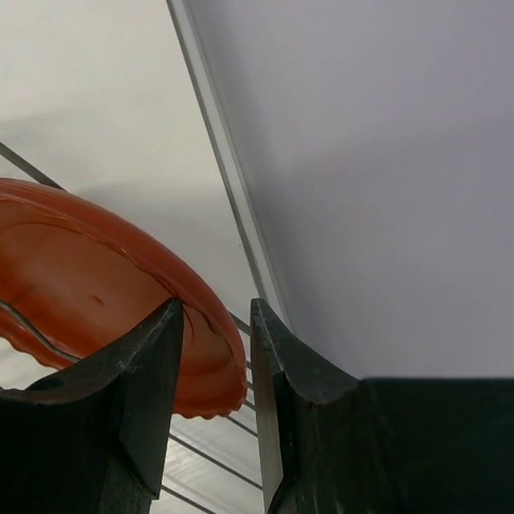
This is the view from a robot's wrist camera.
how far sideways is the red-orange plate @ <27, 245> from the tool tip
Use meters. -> It's 0.088 meters left.
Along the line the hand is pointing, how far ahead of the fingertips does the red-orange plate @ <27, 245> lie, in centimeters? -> Estimated 4.4 centimeters.
